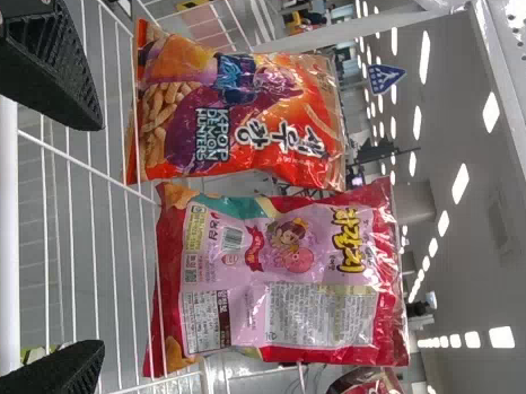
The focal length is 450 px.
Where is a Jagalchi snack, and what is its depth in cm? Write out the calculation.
Location: (283, 276)
Endpoints: (158, 279), (398, 270)
Apparent size = sqrt((398 - 158)**2 + (279 - 270)**2) = 240 px
Physical size ~ 21.9 cm
Distance from the camera = focal length * physical size / apparent size = 450 * 21.9 / 240 = 41.1 cm
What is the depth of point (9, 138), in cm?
24.9
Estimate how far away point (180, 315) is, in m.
0.383
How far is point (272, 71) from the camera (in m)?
0.442
